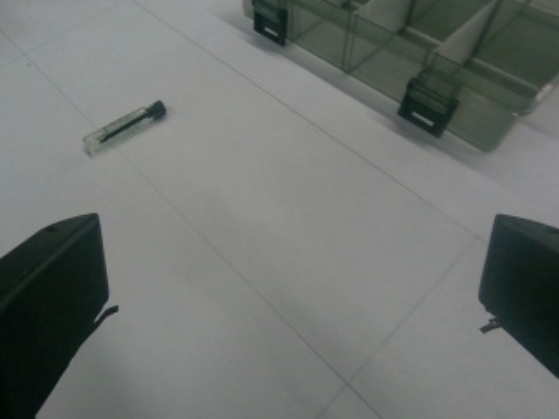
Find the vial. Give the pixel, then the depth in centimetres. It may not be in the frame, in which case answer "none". 124,126, 22.2 centimetres
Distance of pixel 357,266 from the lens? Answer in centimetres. The depth is 18.0 centimetres.
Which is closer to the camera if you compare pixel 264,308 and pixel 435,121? Closer: pixel 264,308
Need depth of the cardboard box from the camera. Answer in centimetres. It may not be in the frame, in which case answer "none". none
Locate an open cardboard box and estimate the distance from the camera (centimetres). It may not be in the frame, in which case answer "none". none
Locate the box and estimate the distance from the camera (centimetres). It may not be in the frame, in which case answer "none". 446,65, 18.5 centimetres
